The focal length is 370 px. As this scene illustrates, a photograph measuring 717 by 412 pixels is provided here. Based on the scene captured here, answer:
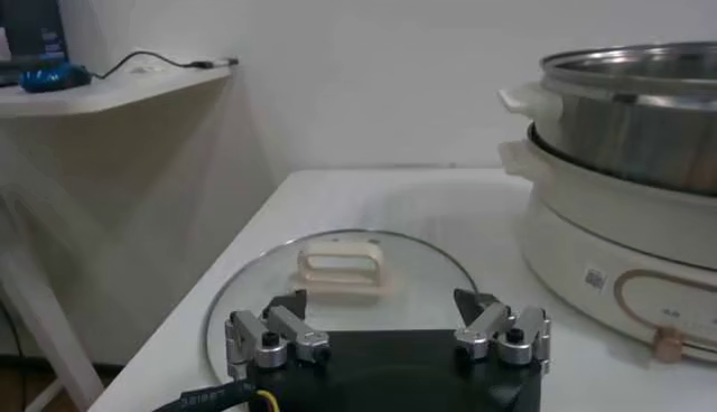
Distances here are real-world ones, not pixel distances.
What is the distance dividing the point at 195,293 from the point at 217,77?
0.394 meters

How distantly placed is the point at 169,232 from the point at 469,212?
679 millimetres

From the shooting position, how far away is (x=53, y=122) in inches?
29.97

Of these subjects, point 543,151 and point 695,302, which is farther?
point 543,151

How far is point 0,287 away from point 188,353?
0.716 m

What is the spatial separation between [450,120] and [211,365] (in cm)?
55.0

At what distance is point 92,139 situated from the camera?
2.521 feet

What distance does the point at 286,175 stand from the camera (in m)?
0.759

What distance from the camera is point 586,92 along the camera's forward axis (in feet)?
0.921

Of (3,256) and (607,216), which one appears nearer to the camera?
(607,216)

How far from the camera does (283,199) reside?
24.74 inches

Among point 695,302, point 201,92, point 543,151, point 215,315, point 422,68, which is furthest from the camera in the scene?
point 201,92

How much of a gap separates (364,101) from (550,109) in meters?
0.411

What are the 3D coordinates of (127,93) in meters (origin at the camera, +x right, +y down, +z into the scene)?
(-0.289, -0.143, 0.449)

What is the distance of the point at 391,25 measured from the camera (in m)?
0.616

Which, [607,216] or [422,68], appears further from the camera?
[422,68]

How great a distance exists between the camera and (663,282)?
0.909 ft

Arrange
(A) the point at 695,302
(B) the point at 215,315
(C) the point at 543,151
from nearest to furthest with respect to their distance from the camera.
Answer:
(A) the point at 695,302, (C) the point at 543,151, (B) the point at 215,315

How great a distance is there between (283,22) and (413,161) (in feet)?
1.116

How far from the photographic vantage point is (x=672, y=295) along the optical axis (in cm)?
27.6

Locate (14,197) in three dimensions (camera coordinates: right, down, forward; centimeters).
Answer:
(-81.9, -2.8, 85.8)

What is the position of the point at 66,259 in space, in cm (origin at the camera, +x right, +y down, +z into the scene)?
(-75.0, 12.6, 92.5)

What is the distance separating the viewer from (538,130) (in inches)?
14.34
